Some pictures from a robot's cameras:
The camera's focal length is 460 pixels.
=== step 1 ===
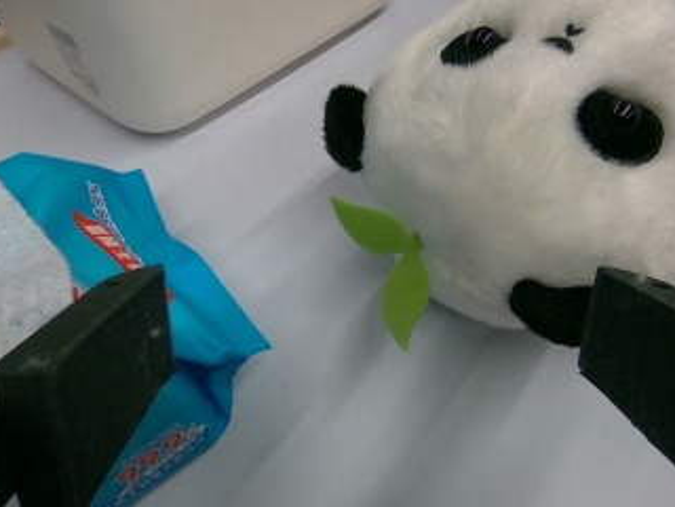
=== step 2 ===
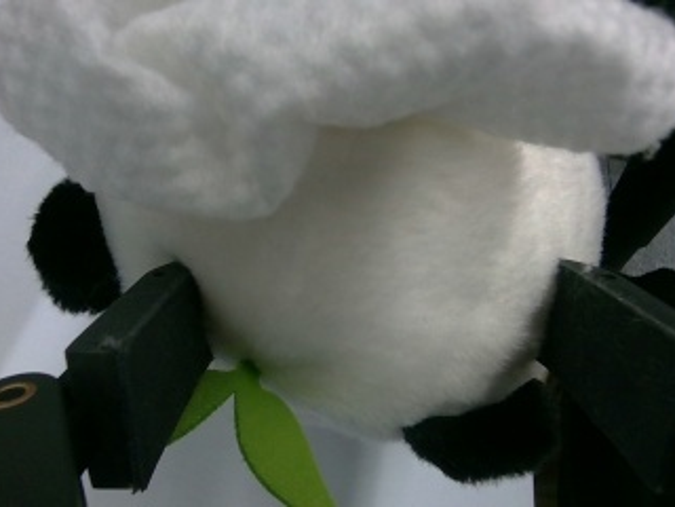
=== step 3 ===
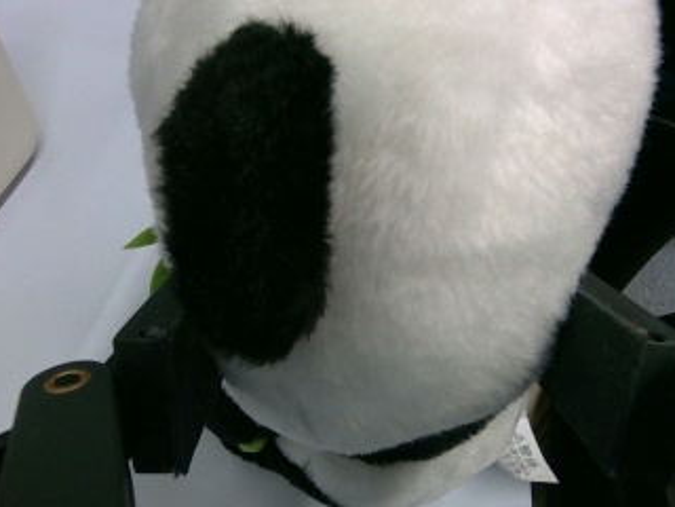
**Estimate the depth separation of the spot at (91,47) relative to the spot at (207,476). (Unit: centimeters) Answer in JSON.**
{"value_cm": 13.8}

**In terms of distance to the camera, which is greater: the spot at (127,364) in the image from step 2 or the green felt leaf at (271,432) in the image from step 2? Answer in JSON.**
{"value": "green felt leaf at (271,432) in the image from step 2"}

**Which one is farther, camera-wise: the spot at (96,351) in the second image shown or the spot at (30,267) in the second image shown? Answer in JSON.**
{"value": "spot at (30,267) in the second image shown"}

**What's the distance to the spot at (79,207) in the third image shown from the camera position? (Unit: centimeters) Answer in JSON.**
{"value_cm": 27.4}

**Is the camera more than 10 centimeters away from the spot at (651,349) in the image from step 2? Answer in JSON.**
{"value": false}

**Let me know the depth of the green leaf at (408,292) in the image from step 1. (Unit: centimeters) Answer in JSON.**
{"value_cm": 15.8}

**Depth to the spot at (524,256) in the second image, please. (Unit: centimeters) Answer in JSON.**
{"value_cm": 8.2}

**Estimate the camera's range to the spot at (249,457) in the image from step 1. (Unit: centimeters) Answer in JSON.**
{"value_cm": 16.5}

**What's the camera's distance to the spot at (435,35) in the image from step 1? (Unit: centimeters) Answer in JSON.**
{"value_cm": 16.7}

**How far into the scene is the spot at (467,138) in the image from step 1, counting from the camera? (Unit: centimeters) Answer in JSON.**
{"value_cm": 13.7}

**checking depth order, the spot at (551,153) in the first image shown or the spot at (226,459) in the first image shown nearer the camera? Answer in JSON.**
{"value": "spot at (551,153) in the first image shown"}

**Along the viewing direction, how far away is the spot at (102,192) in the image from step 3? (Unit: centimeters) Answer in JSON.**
{"value_cm": 28.1}

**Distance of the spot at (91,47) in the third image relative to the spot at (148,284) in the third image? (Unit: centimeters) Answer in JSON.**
{"value_cm": 21.5}

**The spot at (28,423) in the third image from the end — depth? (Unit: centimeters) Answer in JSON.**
{"value_cm": 5.9}

